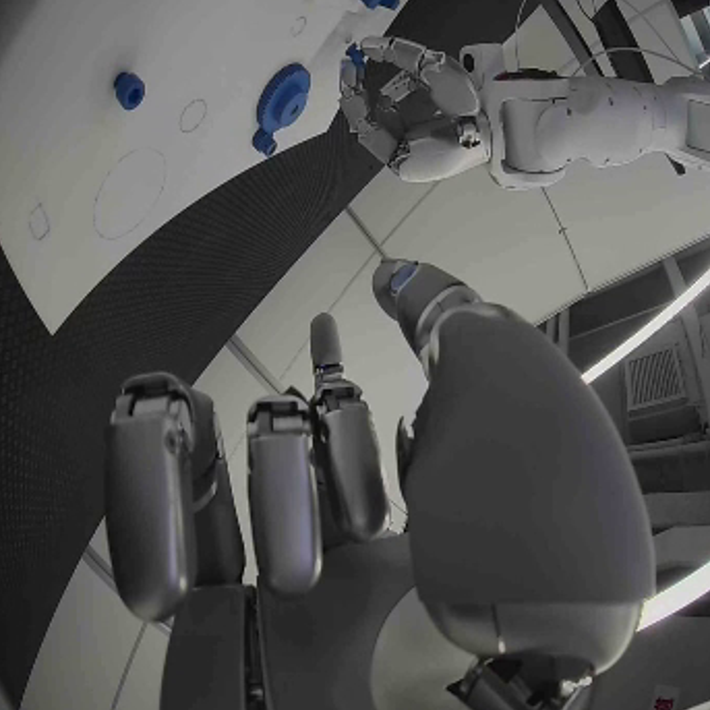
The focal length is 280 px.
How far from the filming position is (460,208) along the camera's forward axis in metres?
1.121

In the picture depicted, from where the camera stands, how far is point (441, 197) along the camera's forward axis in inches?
44.56

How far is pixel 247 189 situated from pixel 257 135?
0.333ft

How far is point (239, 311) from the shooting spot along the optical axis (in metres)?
0.805

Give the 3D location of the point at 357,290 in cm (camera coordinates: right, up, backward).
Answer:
(0.7, 22.6, -122.0)

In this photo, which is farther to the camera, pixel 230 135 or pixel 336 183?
pixel 336 183

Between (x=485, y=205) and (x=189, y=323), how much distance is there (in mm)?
1168

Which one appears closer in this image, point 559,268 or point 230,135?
point 230,135

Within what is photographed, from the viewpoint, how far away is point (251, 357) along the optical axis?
1345mm

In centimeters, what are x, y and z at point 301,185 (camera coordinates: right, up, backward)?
(-10.9, 26.0, -50.3)

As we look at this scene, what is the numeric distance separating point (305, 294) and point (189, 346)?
2.510 ft

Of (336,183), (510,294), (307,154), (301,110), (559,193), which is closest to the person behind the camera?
(301,110)

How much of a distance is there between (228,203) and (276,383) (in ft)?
3.617

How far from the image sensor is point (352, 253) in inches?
47.72

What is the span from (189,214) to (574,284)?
1.487 metres

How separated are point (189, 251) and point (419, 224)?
1066 millimetres

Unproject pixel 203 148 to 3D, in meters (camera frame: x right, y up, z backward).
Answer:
(-0.137, 0.144, -0.205)

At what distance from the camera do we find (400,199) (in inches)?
45.09

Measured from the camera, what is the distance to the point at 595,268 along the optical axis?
979 mm

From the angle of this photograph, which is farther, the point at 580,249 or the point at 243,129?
the point at 580,249

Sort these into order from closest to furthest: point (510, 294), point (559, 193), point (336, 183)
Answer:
1. point (336, 183)
2. point (559, 193)
3. point (510, 294)

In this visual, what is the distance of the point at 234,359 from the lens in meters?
1.312

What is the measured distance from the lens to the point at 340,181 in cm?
69.9
